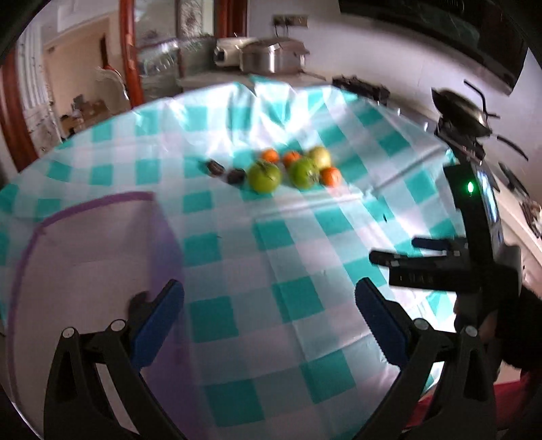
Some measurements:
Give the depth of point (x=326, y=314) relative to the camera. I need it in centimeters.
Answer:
Maybe 24.4 centimeters.
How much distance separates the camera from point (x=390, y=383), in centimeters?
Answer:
It's about 17.2 centimeters away.
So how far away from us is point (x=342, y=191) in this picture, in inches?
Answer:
About 16.3 inches.
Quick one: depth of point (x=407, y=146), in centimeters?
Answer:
33.3 centimeters.
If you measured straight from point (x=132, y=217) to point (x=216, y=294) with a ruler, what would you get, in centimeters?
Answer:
15.2 centimeters
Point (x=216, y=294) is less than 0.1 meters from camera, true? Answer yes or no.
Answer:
No.
